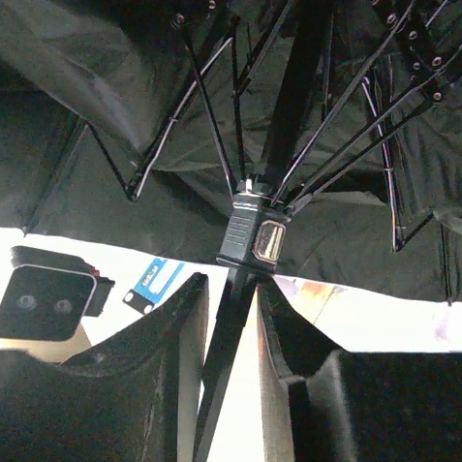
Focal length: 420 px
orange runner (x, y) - Not visible
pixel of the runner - (x=256, y=227)
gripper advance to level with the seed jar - Seed jar not visible
